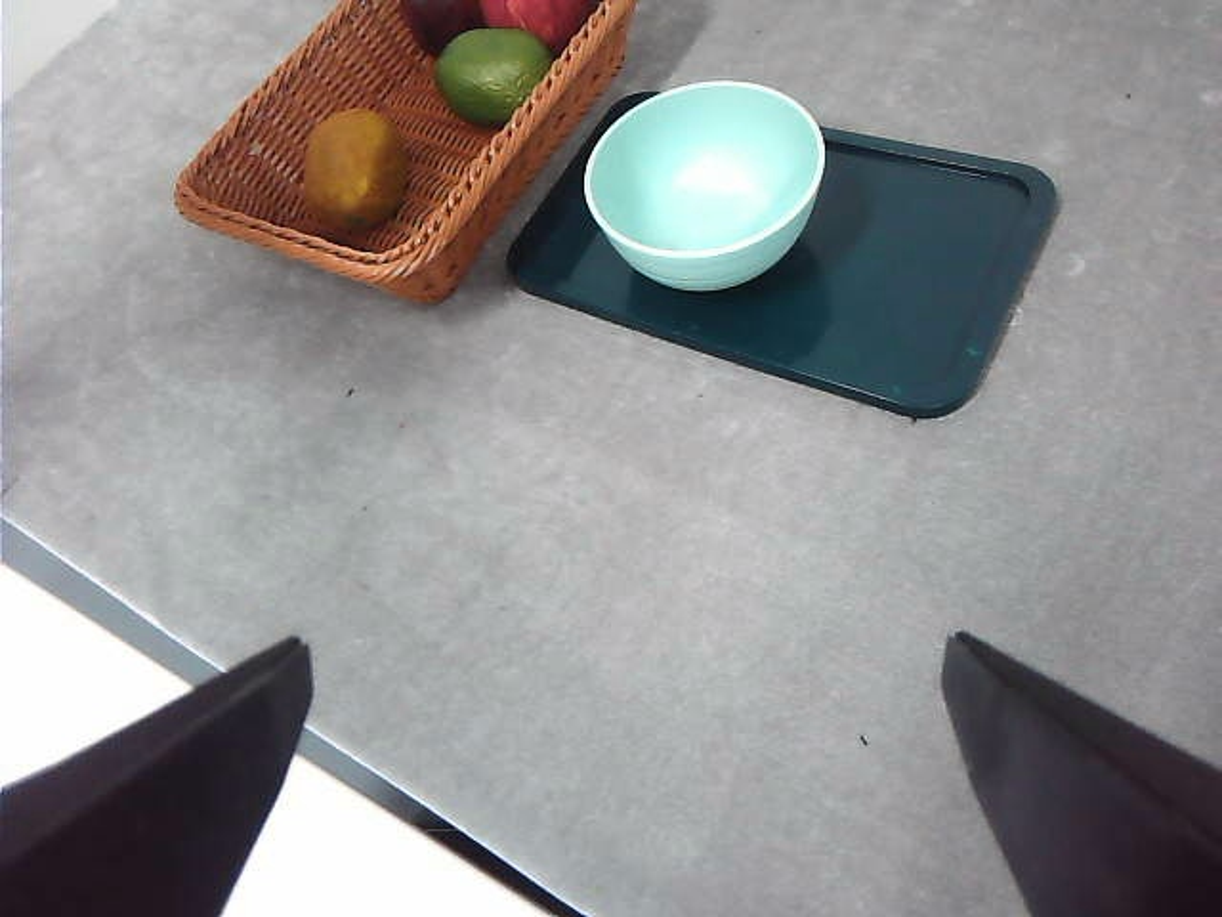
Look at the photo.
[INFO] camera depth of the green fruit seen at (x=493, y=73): 508 mm
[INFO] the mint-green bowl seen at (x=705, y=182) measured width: 118 mm
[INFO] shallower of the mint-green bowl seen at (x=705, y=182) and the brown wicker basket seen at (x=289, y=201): the mint-green bowl
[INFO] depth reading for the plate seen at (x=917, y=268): 442 mm
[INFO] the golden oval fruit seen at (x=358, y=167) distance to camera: 492 mm
